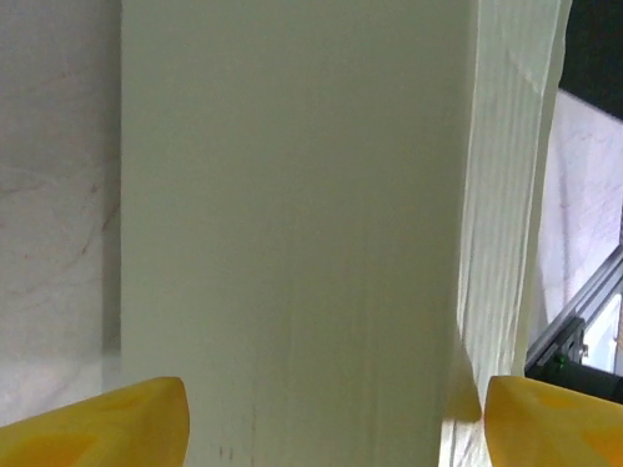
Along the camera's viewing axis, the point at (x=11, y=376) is 139 millimetres out.
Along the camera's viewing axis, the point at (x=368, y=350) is 91 millimetres out.
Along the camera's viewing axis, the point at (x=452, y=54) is 76 millimetres out.
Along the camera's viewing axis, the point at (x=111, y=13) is 142 millimetres out.
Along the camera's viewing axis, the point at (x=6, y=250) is 133 millimetres out.
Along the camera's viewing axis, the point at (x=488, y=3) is 78 millimetres out.
